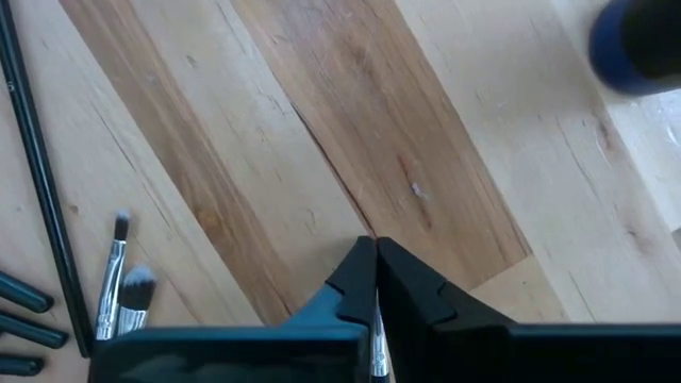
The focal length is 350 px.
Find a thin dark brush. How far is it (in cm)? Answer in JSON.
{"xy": [138, 287], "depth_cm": 8.7}
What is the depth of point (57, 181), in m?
0.081
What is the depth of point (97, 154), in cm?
8.2
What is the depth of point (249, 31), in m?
0.082
